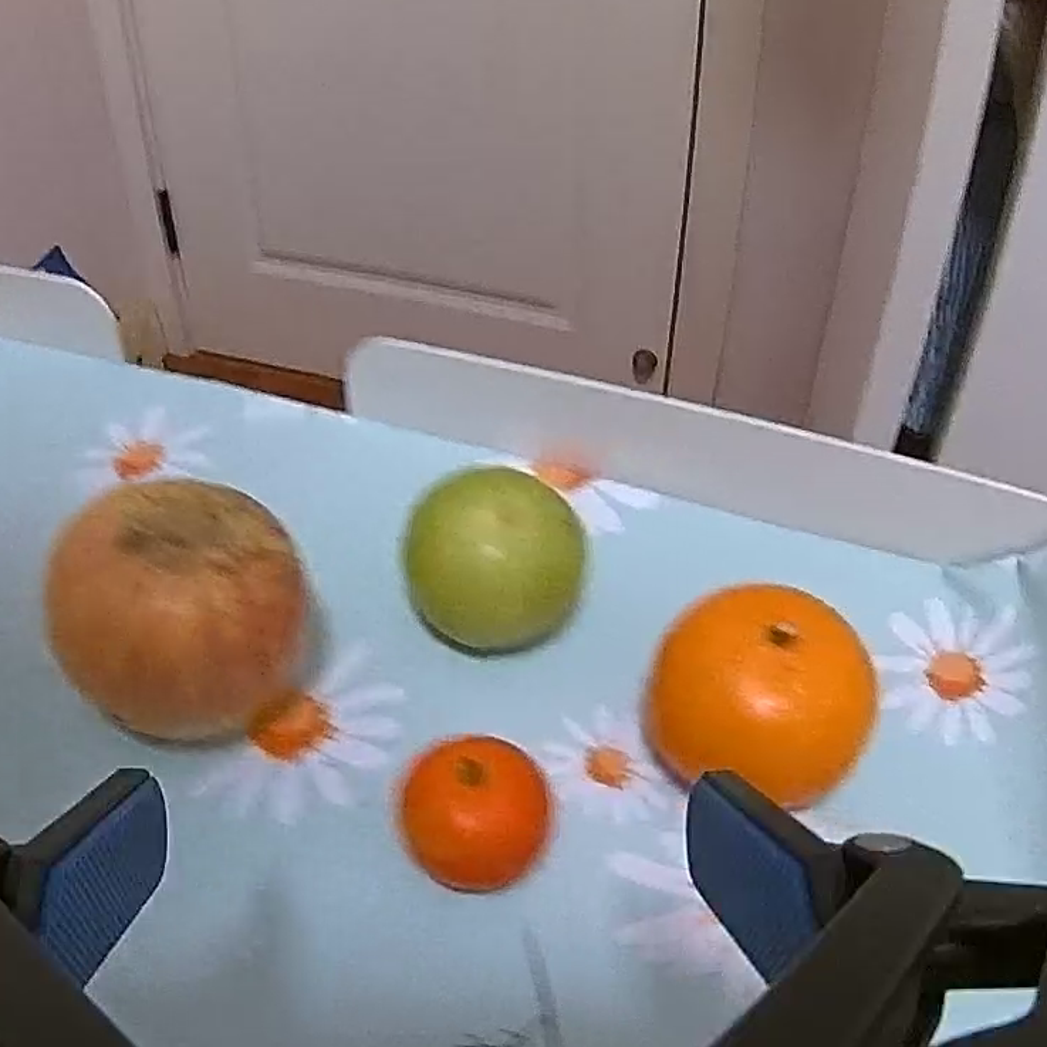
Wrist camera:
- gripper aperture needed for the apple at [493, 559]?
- 5.2 centimetres
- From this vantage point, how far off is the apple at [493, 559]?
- 28.1 centimetres
